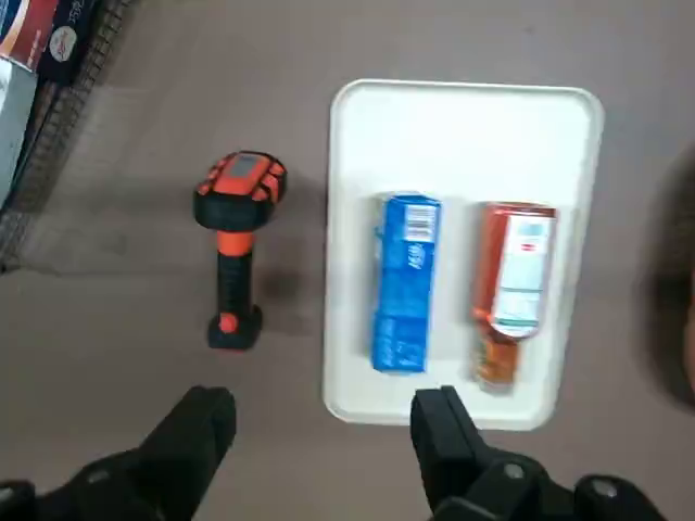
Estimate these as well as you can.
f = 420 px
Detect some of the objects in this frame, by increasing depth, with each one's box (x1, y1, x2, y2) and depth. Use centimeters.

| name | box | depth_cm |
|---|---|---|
| orange black flashlight | [193, 151, 287, 351] | 36.8 |
| amber bottle | [473, 202, 557, 391] | 38.9 |
| blue package | [372, 194, 441, 373] | 39.4 |
| white tray | [324, 79, 603, 430] | 42.7 |
| black wire basket | [0, 0, 136, 272] | 43.4 |

